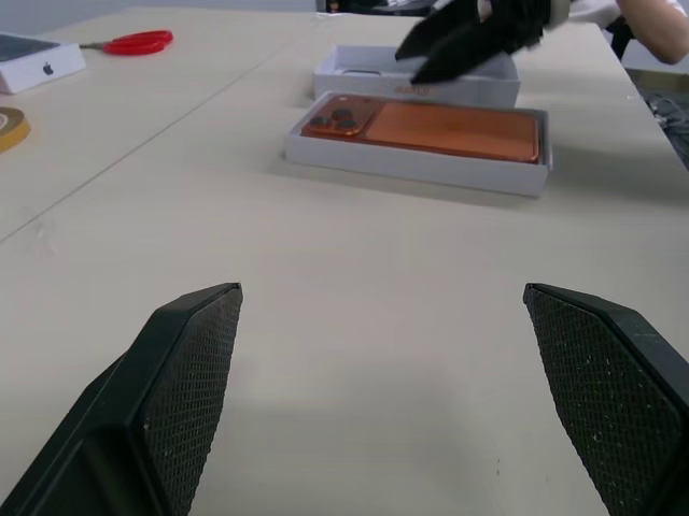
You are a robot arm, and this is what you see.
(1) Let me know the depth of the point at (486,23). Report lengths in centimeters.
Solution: 27.0 cm.
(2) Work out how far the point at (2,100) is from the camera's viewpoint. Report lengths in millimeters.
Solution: 416 mm.
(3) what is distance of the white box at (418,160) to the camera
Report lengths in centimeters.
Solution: 27.0 cm.
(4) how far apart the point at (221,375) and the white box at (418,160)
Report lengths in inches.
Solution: 8.4 in.
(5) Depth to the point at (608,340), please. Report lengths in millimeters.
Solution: 71 mm.
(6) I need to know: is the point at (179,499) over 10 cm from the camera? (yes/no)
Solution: No.
